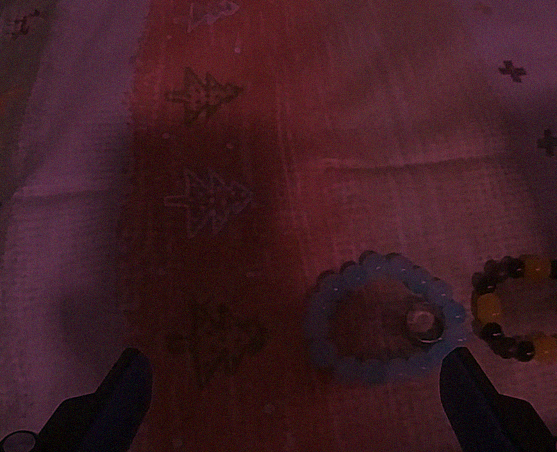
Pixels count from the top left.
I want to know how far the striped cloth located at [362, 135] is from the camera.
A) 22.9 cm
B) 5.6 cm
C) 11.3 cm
A
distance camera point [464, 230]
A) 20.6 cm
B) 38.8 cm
A
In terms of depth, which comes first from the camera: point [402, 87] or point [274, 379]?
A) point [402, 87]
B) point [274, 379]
B
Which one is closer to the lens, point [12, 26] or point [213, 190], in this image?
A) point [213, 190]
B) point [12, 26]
A
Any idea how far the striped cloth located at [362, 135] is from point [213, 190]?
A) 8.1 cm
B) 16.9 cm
A
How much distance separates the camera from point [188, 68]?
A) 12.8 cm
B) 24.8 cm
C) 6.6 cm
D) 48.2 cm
B
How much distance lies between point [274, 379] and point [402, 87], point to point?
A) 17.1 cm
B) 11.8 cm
A
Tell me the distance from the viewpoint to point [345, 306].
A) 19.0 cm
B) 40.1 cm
A
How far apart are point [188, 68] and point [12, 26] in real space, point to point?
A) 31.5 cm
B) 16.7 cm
B
